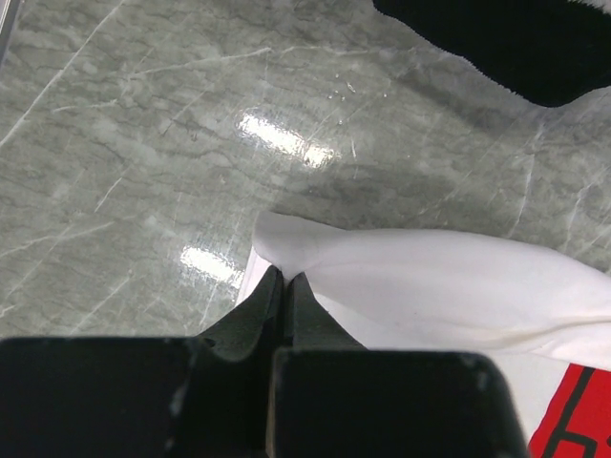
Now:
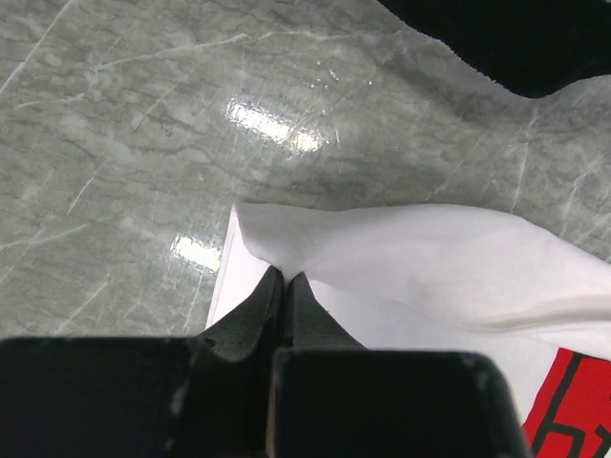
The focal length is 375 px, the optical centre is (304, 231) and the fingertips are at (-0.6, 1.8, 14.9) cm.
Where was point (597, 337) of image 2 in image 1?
[605, 348]
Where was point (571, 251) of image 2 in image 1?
[574, 264]
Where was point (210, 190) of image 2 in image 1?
[231, 192]
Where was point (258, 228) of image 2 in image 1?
[268, 230]
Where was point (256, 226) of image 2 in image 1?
[267, 228]
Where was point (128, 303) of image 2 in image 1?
[148, 299]
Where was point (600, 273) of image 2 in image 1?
[601, 285]
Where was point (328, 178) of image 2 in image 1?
[343, 184]
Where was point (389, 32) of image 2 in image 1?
[403, 49]
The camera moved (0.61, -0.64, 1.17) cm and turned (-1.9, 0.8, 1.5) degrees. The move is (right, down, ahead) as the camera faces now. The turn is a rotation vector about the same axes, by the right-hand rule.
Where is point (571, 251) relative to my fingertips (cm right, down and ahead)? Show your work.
Match in image 1: (574, 264)
Lens distortion: small
With the camera's turn undone = (574, 264) rotated by (1.9, -0.8, -1.5) degrees = (566, 244)
Shift in y = 244 - 251 = -7 px, too small to triangulate
Estimated depth: about 22.0 cm
Right of the camera: about 15.9 cm
Down from the camera: about 1.2 cm
Offset = (right, down, depth) - fingertips = (15.9, 1.2, 22.0) - (-0.6, 1.8, 14.9) = (16.5, -0.6, 7.1) cm
Would closing now pinch that exact spot? no
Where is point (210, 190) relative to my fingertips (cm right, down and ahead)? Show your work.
Match in image 1: (231, 192)
Lens distortion: small
With the camera's turn undone = (231, 192) rotated by (1.9, -0.8, -1.5) degrees = (224, 181)
Shift in x = 224 - 210 = 14 px
Pixels from centre = 224 - 304 = -80 px
Depth = (focal length * move right - pixels from centre * move ahead) / shift = (375 * 0.61 - (-80) * 1.17) / 14 = (228.75 - (-93.6)) / 14 = 322.35 / 14 = 23.0 cm
Right of the camera = (x - centre x) * depth / focal length = (210 - 304) * 23.0 / 375 = -5.8 cm
Down from the camera = (y - centre y) * depth / focal length = (190 - 231) * 23.0 / 375 = -2.5 cm
Offset = (right, down, depth) - fingertips = (-5.8, -2.5, 23.0) - (-0.6, 1.8, 14.9) = (-5.2, -4.3, 8.1) cm
Would closing now pinch that exact spot? no
